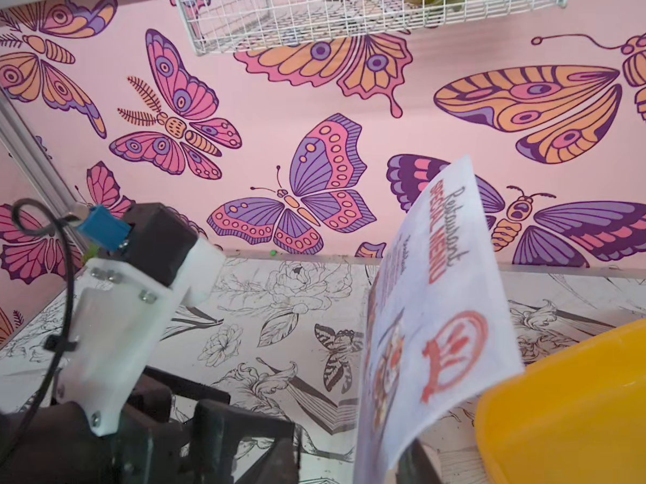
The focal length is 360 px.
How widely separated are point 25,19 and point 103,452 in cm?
63.5

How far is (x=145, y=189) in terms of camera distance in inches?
26.50

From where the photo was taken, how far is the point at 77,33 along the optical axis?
0.536 m

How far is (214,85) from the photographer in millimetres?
518

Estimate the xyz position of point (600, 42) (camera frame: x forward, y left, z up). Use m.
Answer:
(0.358, -0.284, 0.190)

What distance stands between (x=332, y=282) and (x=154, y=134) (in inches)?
14.00

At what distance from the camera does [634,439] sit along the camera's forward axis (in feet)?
1.013

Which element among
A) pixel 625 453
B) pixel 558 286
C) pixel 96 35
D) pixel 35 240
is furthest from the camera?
pixel 35 240

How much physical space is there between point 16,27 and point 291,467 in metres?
0.725

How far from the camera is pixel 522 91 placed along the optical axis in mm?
404

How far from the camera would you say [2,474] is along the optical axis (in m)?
0.127

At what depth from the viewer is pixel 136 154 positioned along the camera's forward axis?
0.632 metres

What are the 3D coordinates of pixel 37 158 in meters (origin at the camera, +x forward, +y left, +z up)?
(0.687, 0.507, 0.138)

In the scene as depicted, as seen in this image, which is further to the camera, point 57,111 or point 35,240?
point 35,240

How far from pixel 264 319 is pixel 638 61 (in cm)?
51.8

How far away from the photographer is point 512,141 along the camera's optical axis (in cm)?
43.7

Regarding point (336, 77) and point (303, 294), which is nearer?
point (336, 77)

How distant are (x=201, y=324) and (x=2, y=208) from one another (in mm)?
426

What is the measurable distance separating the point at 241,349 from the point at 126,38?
422 mm

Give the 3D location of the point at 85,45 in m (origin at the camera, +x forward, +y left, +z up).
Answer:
(0.543, 0.333, 0.258)

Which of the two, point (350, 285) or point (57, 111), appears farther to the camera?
point (57, 111)

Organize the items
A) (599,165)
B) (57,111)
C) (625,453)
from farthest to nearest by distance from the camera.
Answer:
1. (57,111)
2. (599,165)
3. (625,453)

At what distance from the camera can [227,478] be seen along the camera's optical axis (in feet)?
0.525
